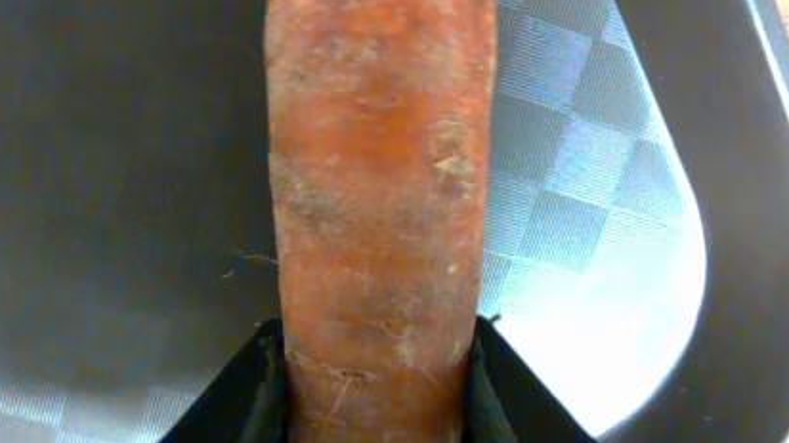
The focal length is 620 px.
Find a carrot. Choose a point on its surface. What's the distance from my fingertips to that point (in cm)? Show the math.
Where the fingertips would meet: pixel (361, 350), depth ≈ 9.5 cm
Carrot: pixel (381, 31), depth ≈ 7.0 cm
Ahead = object depth - fingertip depth = 7.0 - 9.5 = -2.5 cm
Right of the fingertips ≈ 0.2 cm
Down from the fingertips ≈ -4.5 cm
Straight-line distance = √(ahead² + right² + down²) = √((-2.5)² + 0.2² + (-4.5)²) = 5.2 cm
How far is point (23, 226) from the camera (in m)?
0.10
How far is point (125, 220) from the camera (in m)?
0.10
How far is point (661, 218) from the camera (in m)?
0.10
